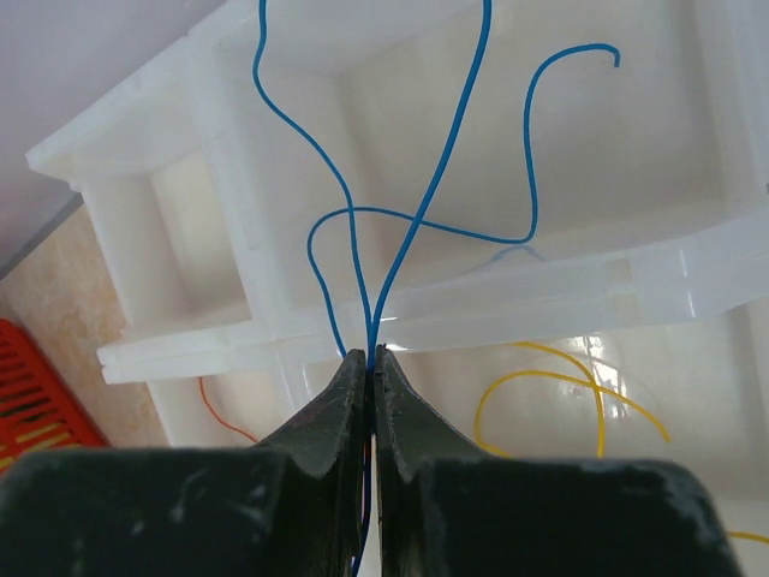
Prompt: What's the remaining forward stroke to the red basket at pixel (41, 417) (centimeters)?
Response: 10.6 centimeters from the fingertips.

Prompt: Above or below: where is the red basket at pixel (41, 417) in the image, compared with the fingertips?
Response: The red basket at pixel (41, 417) appears below the fingertips in the image.

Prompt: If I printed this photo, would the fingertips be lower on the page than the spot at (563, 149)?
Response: Yes.

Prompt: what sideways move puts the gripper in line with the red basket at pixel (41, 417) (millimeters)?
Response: For the red basket at pixel (41, 417): 309 millimeters left.

